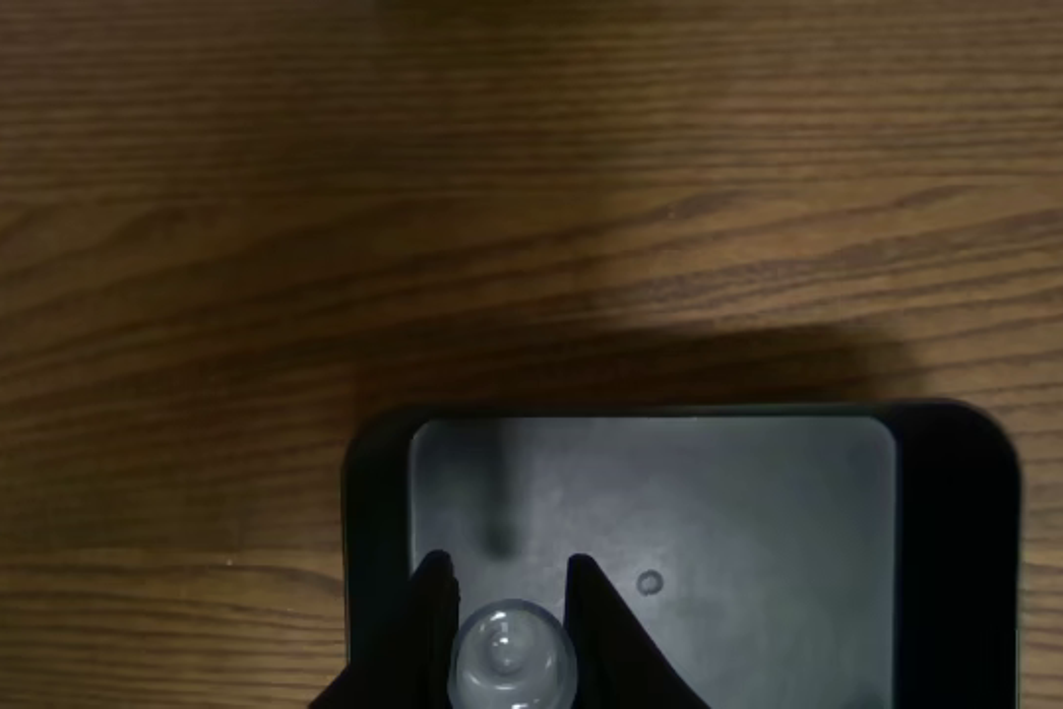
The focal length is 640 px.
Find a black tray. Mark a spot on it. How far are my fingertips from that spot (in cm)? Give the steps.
Where the fingertips would meet: at (511, 591), depth ≈ 9.7 cm
Black tray: at (817, 520), depth ≈ 21.4 cm
Ahead = object depth - fingertip depth = 21.4 - 9.7 = 11.7 cm
Right of the fingertips ≈ 10.4 cm
Down from the fingertips ≈ 2.0 cm
Distance = sqrt(ahead^2 + right^2 + down^2) = sqrt(11.7^2 + 10.4^2 + 2.0^2) = 15.8 cm
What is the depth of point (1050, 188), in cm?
21.3
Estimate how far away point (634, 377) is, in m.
0.216
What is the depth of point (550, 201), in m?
0.218
